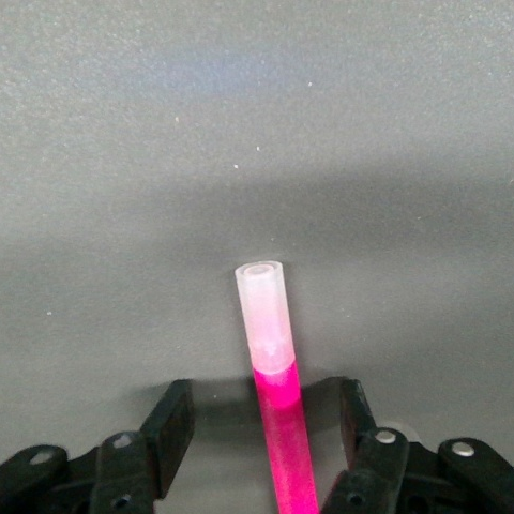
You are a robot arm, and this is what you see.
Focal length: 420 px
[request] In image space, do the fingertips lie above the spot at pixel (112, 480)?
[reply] Yes
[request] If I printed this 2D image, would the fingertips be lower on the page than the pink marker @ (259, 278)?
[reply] Yes
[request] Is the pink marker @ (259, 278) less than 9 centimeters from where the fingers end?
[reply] Yes
